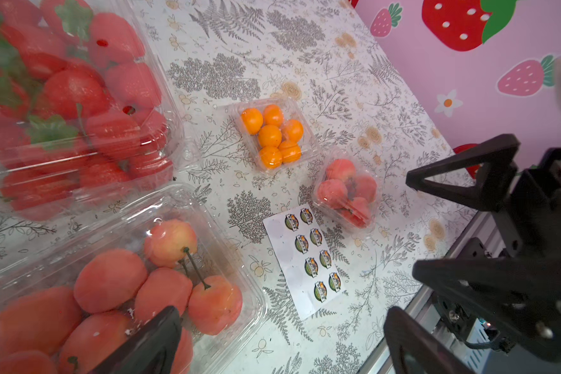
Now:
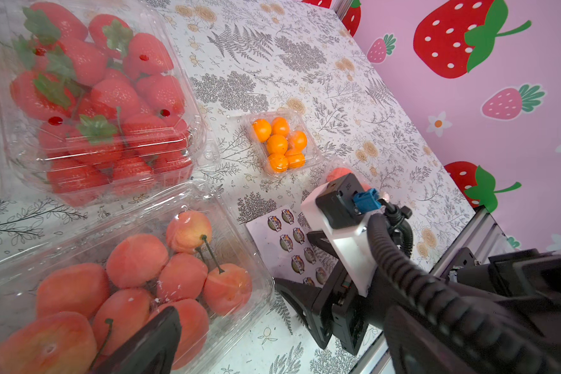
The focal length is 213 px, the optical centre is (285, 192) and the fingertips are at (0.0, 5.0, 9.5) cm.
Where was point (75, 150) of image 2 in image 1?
[30, 160]
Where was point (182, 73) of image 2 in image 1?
[154, 59]
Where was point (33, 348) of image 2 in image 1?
out of view
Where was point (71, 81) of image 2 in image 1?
[22, 75]
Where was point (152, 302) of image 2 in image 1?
[126, 329]
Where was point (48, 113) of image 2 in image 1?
out of view
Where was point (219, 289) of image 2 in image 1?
[204, 307]
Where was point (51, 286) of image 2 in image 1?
[8, 320]
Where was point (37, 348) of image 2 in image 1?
out of view
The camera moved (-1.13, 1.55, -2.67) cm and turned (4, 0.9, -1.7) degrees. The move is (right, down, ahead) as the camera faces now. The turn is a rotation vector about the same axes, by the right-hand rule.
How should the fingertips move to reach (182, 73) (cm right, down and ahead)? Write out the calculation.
Same point in image 1: (154, 59)
Lens distortion: small
Without the rotation = (154, 59) rotated by (-4, -0.9, 1.7) degrees = (158, 74)
Disparity in x = 158 − 182 = -24 px
Pixels from centre = 158 − 285 = -127 px
Depth = (focal length × move right − pixels from centre × move ahead) / disparity = (213 × (-1.13) − (-127) × (-2.67)) / (-24) = (-240.69 − 339.09) / (-24) = -579.78 / (-24) = 24.2 cm
Right of the camera ≈ -11.7 cm
Down from the camera ≈ -12.7 cm
Offset = (right, down, depth) − fingertips = (-11.7, -12.7, 24.2) − (0.0, 5.0, 9.5) = (-11.7, -17.7, 14.7) cm
If I closed now, would that point be between the fingertips? no
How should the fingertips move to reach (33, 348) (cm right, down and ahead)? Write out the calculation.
Same point in image 1: out of view, so can't triangulate
Depth ≈ 12.7 cm
Right of the camera ≈ -15.1 cm
Down from the camera ≈ 8.7 cm
Offset = (right, down, depth) − fingertips = (-15.1, 8.7, 12.7) − (0.0, 5.0, 9.5) = (-15.1, 3.7, 3.2) cm
If I closed now, would that point be between the fingertips? no
